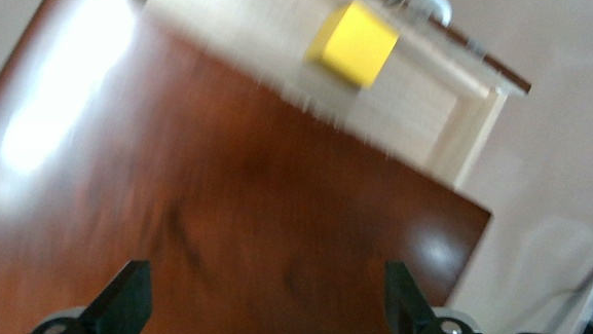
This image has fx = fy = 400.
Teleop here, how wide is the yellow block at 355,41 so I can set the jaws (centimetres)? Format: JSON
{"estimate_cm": 6.2}
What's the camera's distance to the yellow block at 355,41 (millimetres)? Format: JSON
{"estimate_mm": 338}
